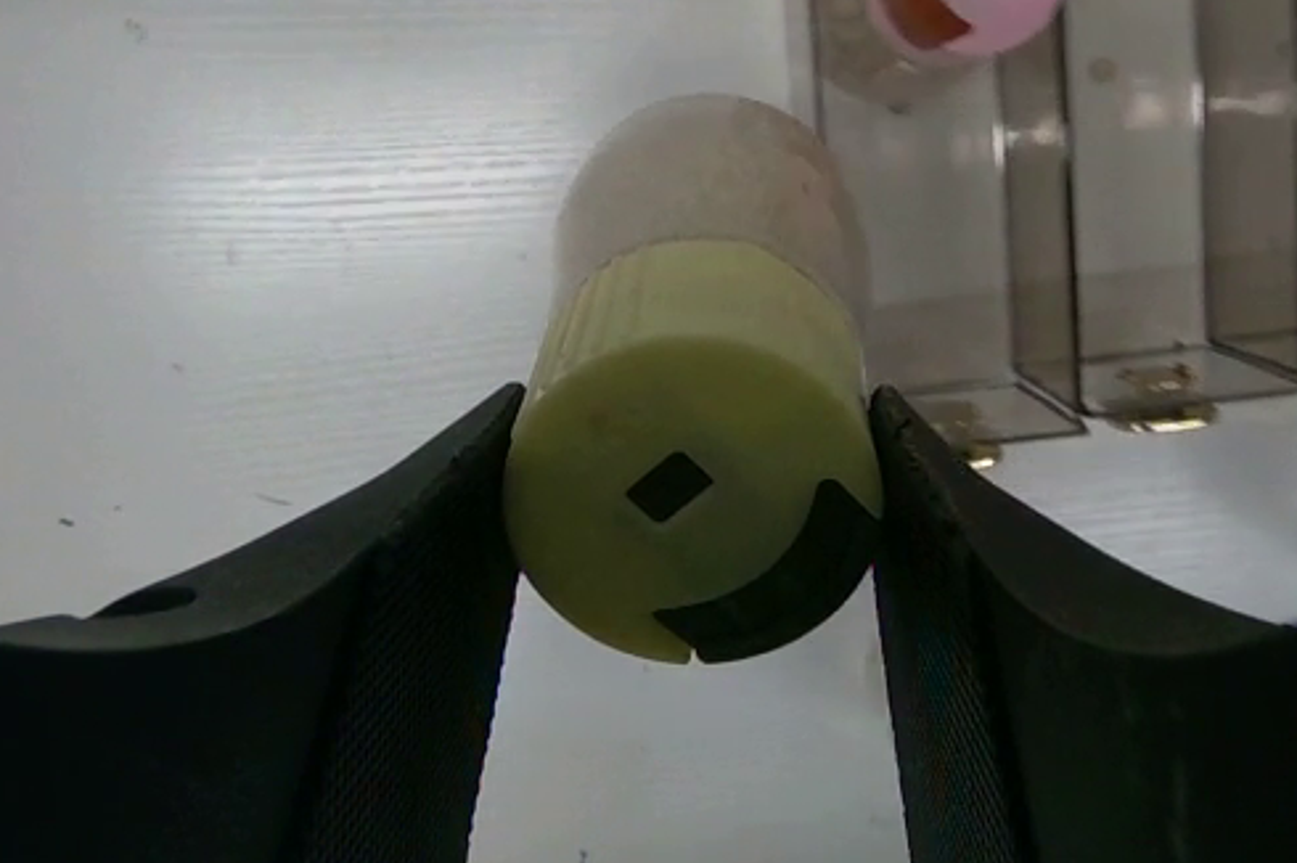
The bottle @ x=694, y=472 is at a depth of 5 inches.
